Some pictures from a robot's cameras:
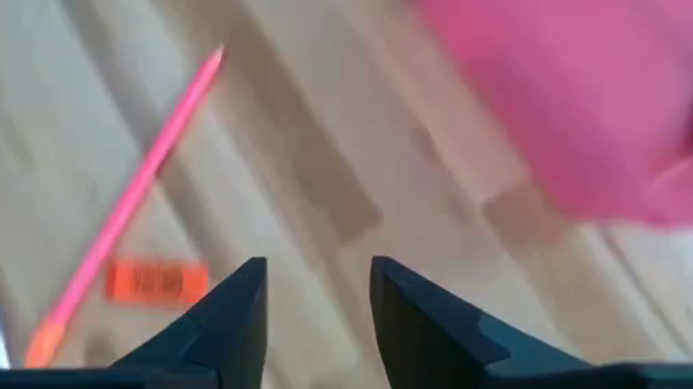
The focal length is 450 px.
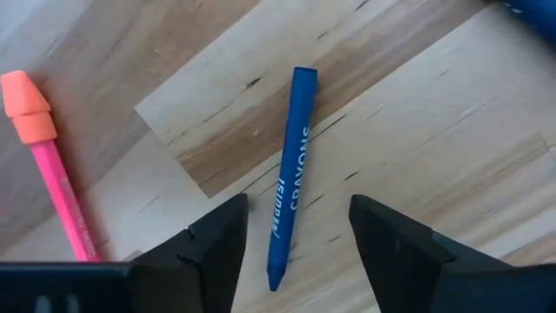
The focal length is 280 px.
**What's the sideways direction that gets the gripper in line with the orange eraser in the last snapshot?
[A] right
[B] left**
[B] left

